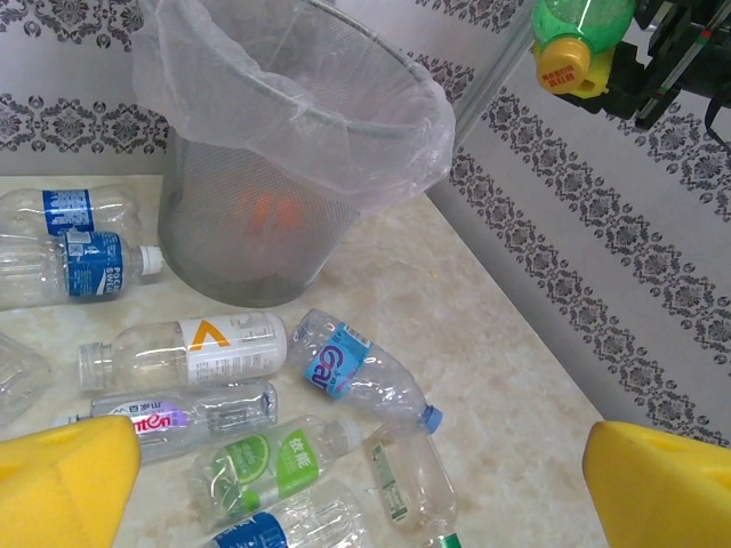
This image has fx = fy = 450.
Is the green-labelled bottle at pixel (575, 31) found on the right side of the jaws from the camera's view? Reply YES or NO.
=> YES.
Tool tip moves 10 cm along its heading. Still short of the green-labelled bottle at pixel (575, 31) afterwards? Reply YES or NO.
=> YES.
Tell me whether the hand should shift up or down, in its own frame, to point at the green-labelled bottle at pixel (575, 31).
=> Up.
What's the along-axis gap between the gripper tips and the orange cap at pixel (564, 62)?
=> ~0.231 m.
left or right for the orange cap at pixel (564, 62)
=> Right.
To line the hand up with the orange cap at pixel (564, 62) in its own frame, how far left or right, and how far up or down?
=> Right 0.123 m, up 0.071 m.
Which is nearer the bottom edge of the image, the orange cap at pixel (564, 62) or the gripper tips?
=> The gripper tips.
